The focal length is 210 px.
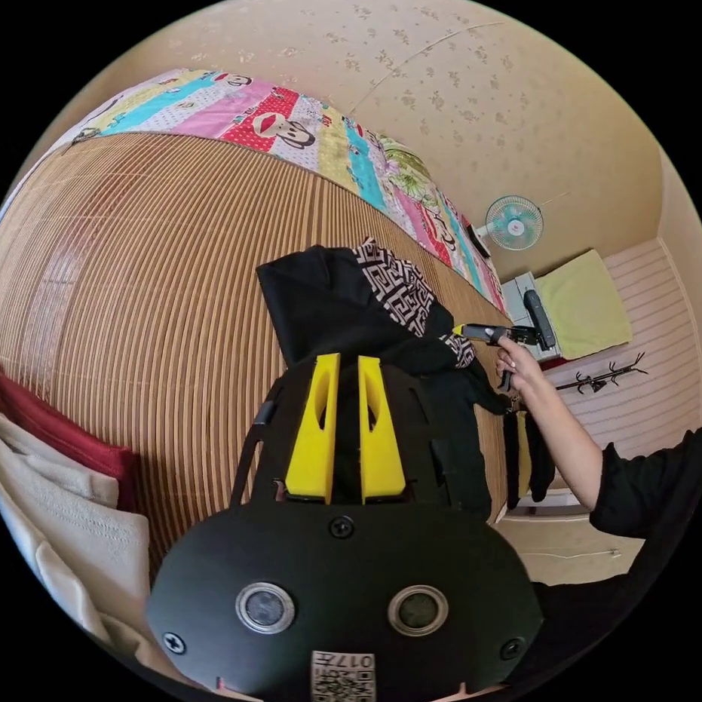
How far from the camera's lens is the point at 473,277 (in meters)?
0.769

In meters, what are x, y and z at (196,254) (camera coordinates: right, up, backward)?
(-0.161, 0.102, -0.175)

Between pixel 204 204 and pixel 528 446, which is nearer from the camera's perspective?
pixel 204 204

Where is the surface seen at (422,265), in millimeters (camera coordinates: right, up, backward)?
(177, 215, -489)

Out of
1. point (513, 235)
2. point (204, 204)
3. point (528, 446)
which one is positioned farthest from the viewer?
point (513, 235)

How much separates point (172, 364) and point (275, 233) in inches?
7.83

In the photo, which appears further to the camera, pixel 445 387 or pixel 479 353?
pixel 479 353

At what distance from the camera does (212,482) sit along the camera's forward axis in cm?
13.3

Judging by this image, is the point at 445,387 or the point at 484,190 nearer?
the point at 445,387

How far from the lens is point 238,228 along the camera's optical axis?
0.211 m

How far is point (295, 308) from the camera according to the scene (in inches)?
8.60

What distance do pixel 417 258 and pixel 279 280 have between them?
38.8 centimetres

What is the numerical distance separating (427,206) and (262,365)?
85.4cm

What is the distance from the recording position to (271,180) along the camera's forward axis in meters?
0.263

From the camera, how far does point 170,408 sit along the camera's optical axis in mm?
132

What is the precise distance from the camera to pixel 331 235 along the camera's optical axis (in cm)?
30.5

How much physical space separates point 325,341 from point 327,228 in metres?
0.197

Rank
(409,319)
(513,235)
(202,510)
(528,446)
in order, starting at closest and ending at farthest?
(202,510)
(409,319)
(528,446)
(513,235)

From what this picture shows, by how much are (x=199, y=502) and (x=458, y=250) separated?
998 mm

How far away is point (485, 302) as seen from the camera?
0.777 metres

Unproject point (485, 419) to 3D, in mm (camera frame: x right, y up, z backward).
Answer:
(361, -180, -482)

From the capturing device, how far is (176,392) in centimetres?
13.9

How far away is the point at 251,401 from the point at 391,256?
0.337 m
